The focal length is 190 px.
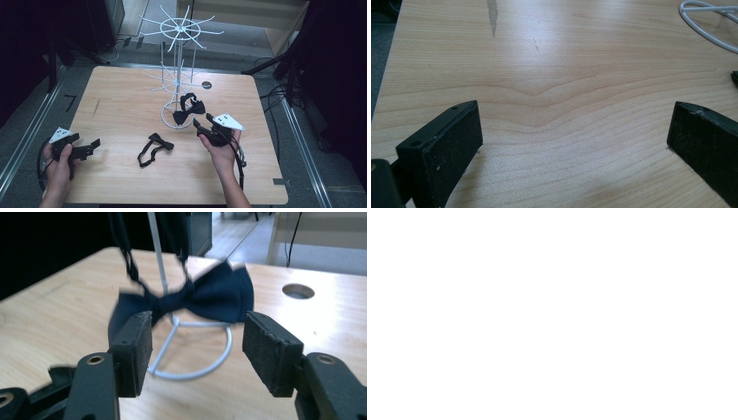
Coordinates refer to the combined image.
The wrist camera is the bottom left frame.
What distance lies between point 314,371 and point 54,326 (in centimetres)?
36.9

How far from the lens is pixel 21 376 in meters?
0.245

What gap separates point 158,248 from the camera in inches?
7.49

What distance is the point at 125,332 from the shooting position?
0.078m

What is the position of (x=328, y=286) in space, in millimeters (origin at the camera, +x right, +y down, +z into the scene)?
(250, -50, 321)

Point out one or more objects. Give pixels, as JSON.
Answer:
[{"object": "dark bow tie", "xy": [208, 297]}]

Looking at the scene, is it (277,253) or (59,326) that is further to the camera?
(277,253)

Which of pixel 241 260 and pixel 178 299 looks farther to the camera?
pixel 241 260

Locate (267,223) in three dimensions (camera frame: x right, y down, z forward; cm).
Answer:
(116.5, -127.8, 259.6)

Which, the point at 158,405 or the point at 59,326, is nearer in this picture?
the point at 158,405

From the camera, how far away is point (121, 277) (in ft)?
1.417

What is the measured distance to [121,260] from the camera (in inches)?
20.05

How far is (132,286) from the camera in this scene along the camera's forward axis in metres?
0.391

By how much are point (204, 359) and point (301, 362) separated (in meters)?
0.170

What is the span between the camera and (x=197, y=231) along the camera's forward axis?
1579mm

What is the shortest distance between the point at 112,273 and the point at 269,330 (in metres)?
0.442

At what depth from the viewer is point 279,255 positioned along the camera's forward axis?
1.759m
